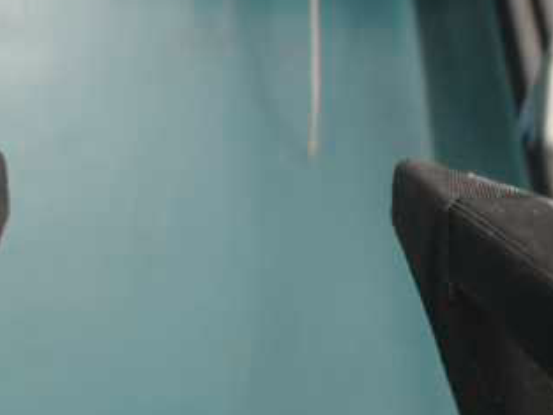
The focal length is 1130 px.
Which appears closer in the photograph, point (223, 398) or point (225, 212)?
point (223, 398)

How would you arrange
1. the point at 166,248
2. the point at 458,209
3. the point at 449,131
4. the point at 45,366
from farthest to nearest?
the point at 449,131, the point at 166,248, the point at 45,366, the point at 458,209

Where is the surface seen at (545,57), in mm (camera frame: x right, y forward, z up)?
(90, 385, 51)

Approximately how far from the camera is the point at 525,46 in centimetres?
42.7

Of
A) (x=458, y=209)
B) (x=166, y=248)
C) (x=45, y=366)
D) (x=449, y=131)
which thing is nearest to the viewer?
(x=458, y=209)

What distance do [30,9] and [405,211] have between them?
32.4cm

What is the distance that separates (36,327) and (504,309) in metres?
0.25

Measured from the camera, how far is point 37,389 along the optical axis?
342 millimetres

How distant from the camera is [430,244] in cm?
15.2

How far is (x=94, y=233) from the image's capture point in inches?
15.06

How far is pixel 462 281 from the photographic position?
0.14 meters

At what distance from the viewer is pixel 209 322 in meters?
0.37

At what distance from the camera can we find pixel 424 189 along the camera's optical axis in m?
0.15

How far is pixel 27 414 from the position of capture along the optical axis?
1.104 feet

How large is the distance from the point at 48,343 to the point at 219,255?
0.218 ft

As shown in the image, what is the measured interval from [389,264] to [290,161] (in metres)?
0.06

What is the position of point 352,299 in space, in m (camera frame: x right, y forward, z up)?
(0.025, 0.378, -0.030)

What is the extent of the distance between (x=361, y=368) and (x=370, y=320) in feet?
0.06

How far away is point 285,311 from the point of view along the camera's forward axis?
1.220 ft

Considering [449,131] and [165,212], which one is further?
[449,131]

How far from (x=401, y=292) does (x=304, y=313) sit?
0.04 meters

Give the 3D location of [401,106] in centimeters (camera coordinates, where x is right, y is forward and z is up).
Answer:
(4.9, 44.1, 3.9)
